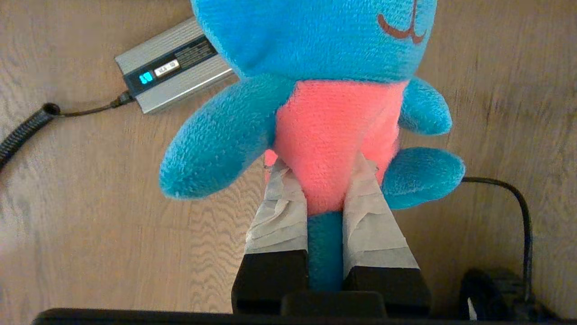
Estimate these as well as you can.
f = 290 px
[request] Which one is farther, camera-wise: pixel (124,143) or the adapter at (174,67)?
[reply] pixel (124,143)
[request] Which one is farther, camera-wise: pixel (46,108) or pixel (141,283)?
[reply] pixel (141,283)
[request] Depth reading at pixel (147,261) (millimetres)? Number only.
[reply] 580
